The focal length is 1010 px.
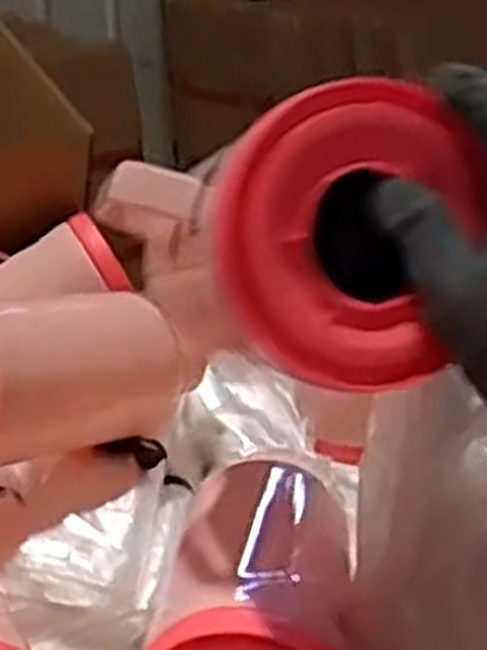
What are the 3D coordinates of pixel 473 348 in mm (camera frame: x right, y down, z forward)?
(95, 10, 419)

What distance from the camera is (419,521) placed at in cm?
59.3

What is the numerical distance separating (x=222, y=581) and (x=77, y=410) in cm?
34.3

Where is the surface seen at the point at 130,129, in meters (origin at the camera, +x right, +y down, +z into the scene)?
(-0.276, -0.477, 2.492)

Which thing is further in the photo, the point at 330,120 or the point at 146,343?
the point at 146,343

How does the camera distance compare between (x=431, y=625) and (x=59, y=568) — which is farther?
(x=59, y=568)

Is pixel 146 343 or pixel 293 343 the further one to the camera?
pixel 146 343

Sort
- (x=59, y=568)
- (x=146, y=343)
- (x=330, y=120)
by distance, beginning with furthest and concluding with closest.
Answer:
(x=146, y=343) > (x=59, y=568) > (x=330, y=120)

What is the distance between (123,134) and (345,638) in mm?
2016

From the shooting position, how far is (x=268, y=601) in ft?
2.090

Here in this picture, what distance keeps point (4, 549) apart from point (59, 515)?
0.058m

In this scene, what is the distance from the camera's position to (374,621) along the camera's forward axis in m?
0.603

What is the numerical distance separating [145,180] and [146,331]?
389 mm

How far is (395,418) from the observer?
0.597 meters

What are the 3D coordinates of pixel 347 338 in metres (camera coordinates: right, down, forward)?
(0.044, 0.006, 0.432)

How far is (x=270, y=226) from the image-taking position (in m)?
0.422

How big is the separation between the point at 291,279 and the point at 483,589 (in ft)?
0.829

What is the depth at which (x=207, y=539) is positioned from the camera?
2.127ft

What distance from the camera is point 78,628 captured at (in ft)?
2.482

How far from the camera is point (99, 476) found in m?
0.855

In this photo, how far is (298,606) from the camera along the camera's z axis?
0.626 metres

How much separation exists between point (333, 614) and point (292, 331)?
0.260 metres

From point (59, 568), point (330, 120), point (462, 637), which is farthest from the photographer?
point (59, 568)
